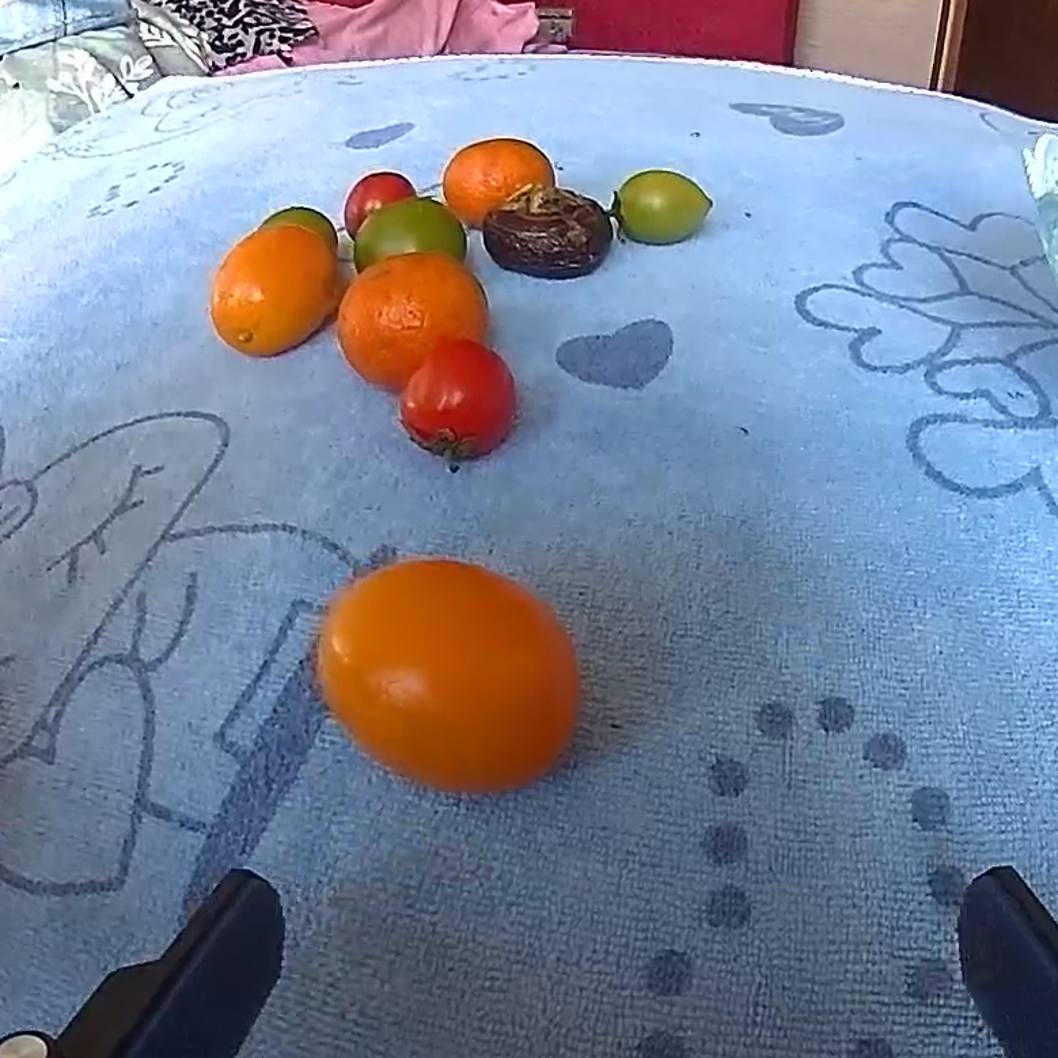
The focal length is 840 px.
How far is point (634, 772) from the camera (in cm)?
14.1
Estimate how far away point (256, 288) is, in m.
0.20
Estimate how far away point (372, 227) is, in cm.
22.4
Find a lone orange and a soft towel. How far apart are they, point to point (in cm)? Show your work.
Lone orange: pixel (447, 672), depth ≈ 11.9 cm
Soft towel: pixel (895, 598), depth ≈ 16.2 cm
Gap across the image ≈ 8.2 cm
Depth gap = 16.2 - 11.9 = 4.3 cm
Total distance = √(gap across the image² + depth gap²) = √(8.2² + 4.3²) = 9.3 cm
